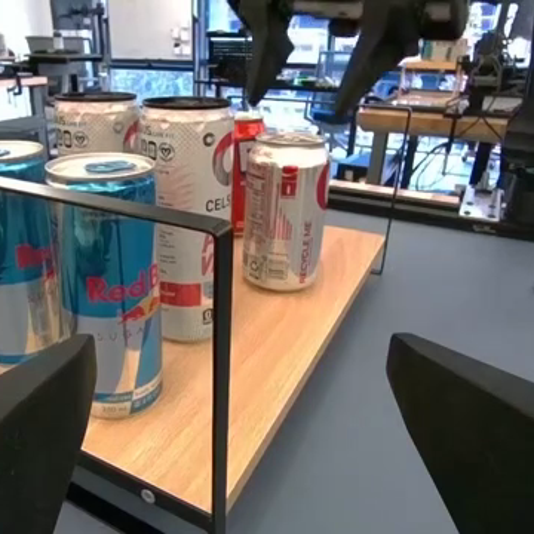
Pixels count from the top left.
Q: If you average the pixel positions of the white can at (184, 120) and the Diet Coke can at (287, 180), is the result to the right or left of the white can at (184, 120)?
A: right
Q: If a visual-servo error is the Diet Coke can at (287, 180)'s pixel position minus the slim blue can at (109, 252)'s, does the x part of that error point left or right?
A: right
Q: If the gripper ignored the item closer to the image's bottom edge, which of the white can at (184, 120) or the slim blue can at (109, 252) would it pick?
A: the white can
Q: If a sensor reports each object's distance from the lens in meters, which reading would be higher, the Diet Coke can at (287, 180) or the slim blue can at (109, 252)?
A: the Diet Coke can
